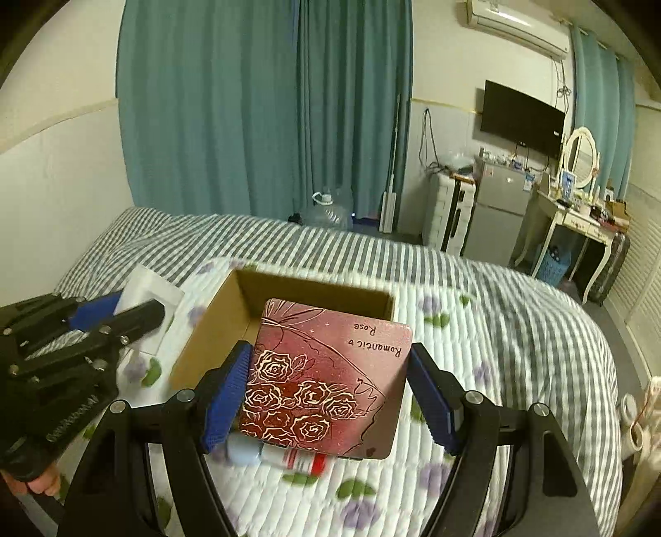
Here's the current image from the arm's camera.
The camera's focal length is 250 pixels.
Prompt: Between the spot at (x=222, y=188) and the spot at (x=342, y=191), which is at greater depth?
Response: The spot at (x=342, y=191).

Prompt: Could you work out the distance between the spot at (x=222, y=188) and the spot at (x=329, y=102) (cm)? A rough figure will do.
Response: 124 cm or so.

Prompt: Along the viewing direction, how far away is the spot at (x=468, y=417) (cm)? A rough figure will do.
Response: It's 6 cm away.

